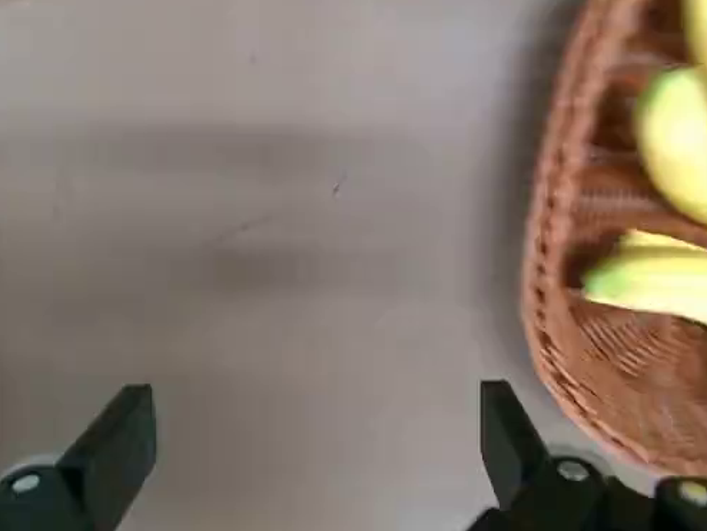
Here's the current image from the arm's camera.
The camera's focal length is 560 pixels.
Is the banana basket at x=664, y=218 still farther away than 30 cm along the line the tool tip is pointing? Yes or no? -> No.
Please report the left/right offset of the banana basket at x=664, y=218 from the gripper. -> Right: 19.4 cm.
